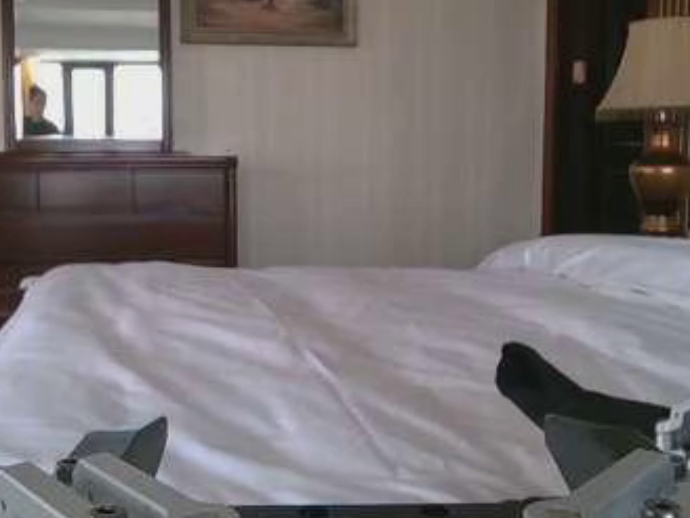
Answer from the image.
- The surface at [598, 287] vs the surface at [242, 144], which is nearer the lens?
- The surface at [598, 287].
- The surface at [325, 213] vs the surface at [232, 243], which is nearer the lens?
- The surface at [232, 243].
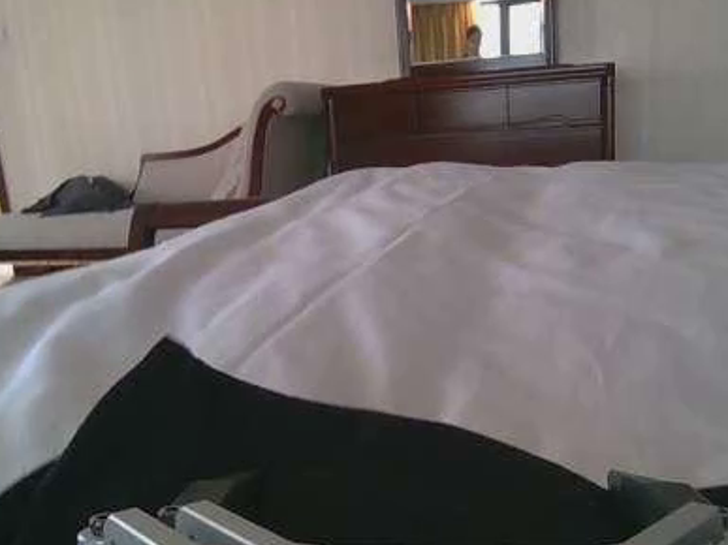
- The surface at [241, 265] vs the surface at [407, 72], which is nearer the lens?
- The surface at [241, 265].
